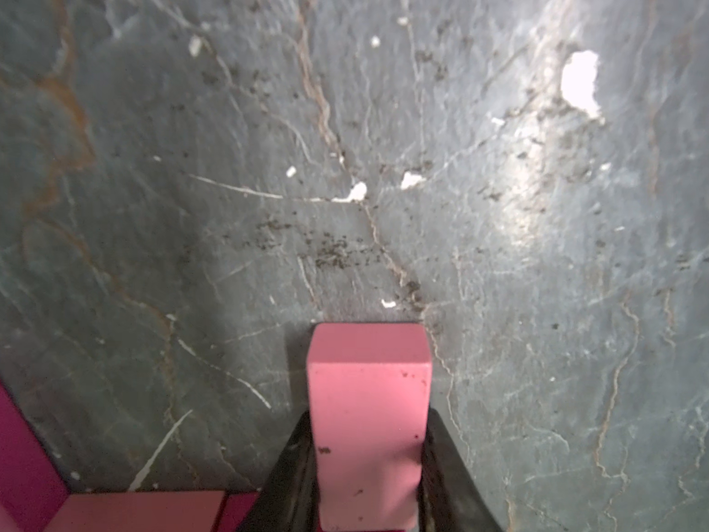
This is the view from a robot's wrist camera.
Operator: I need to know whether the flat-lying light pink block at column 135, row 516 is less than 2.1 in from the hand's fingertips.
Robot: no
